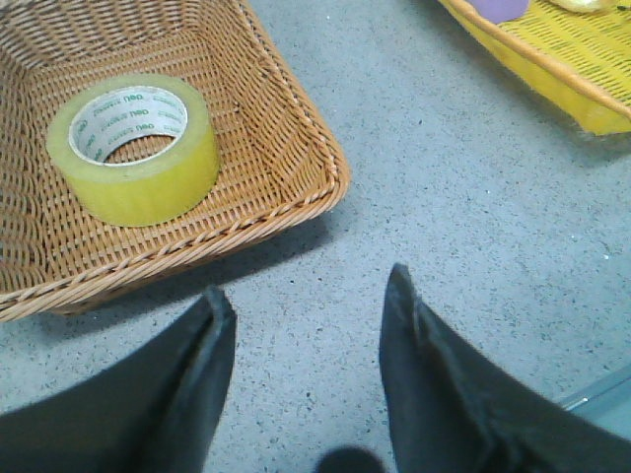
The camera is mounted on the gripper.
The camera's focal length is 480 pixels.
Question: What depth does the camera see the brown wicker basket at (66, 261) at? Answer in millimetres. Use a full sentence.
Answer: The brown wicker basket at (66, 261) has a depth from the camera of 338 millimetres.

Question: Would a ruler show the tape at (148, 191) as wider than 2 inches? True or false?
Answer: True.

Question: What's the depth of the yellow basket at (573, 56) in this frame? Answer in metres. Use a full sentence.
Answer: Measured from the camera, the yellow basket at (573, 56) is 0.474 metres away.

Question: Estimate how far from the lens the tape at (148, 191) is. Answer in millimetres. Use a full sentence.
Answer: The depth of the tape at (148, 191) is 323 millimetres.

